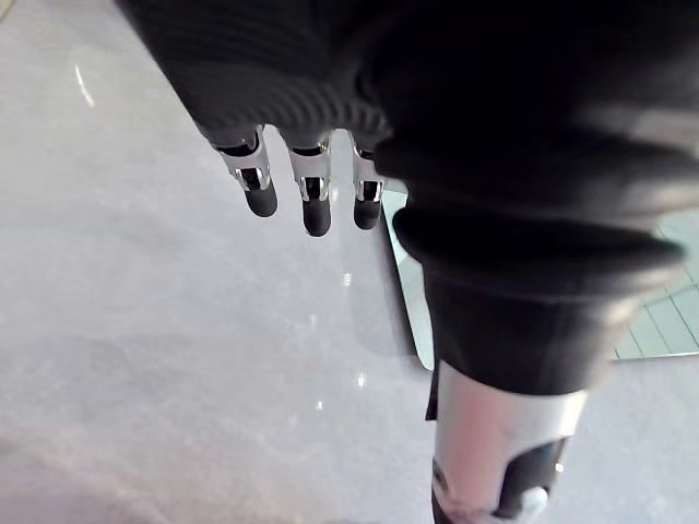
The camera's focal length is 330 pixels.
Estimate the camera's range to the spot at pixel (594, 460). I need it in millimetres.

225 millimeters.

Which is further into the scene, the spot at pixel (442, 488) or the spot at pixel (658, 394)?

The spot at pixel (658, 394).

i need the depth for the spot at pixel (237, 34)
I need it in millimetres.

61 millimeters.

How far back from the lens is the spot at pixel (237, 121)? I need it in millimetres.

84 millimeters.

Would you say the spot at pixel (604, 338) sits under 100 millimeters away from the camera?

Yes.

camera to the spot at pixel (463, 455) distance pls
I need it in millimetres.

77 millimeters.

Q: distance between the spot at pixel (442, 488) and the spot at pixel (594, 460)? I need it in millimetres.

208 millimeters.

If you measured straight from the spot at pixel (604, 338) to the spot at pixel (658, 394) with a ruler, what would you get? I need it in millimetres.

333 millimeters.

